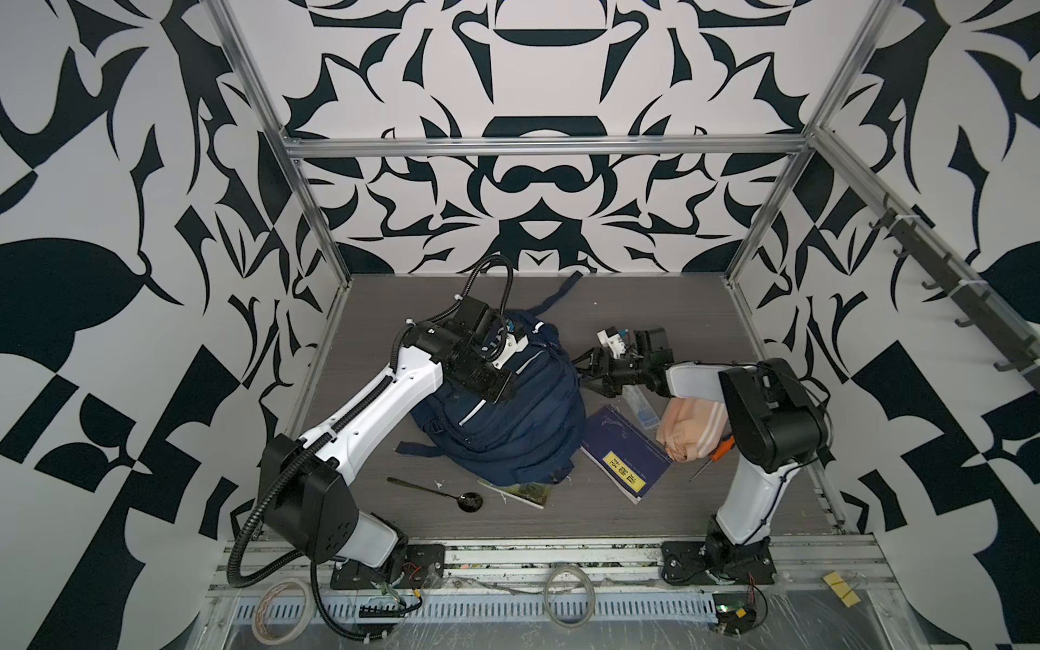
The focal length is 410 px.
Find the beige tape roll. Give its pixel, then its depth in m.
(262, 608), 0.704 m
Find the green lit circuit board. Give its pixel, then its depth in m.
(736, 613), 0.713 m
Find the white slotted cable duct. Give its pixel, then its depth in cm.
(632, 606), 71.7 cm
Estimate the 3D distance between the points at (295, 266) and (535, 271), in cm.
66.4
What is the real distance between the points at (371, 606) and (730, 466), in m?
0.763
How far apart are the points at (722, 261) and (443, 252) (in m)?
0.855
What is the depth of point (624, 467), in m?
0.862
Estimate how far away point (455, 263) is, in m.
1.258
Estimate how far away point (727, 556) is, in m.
0.663
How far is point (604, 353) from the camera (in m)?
0.883
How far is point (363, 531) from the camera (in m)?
0.558
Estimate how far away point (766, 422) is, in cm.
52.0
